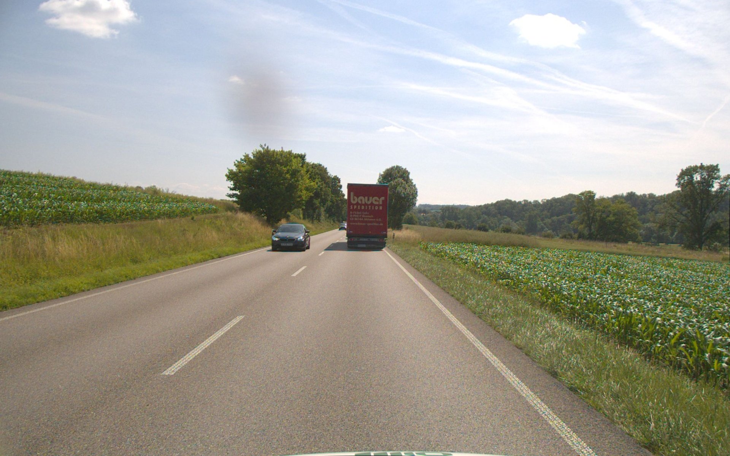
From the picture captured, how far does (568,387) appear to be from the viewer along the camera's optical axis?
5873 mm

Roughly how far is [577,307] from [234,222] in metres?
41.8

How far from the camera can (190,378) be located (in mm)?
6044

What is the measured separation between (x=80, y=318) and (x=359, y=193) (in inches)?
1114

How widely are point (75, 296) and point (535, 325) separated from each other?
9114mm

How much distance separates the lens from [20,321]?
369 inches

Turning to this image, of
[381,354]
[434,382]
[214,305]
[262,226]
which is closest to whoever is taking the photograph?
[434,382]

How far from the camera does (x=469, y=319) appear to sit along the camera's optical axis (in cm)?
1016

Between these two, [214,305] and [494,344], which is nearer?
[494,344]

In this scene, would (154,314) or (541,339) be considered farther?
(154,314)

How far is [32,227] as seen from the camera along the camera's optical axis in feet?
67.5

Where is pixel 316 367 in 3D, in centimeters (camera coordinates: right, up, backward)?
(-58, -146, -657)

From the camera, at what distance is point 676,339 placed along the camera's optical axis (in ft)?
32.1

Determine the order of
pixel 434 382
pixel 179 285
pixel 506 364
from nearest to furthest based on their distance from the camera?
pixel 434 382 → pixel 506 364 → pixel 179 285

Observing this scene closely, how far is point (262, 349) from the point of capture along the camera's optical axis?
7.46 metres

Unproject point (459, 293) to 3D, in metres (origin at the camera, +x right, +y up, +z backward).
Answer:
(1.94, -1.43, -13.39)

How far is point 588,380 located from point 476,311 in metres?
5.12

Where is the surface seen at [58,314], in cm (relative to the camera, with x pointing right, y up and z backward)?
(-509, -140, -1000)

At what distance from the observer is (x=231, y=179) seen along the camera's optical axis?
68.3 metres

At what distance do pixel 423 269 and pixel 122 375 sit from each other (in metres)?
14.9

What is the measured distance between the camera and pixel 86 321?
944 centimetres

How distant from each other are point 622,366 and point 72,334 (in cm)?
695

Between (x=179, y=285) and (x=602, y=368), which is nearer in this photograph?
(x=602, y=368)
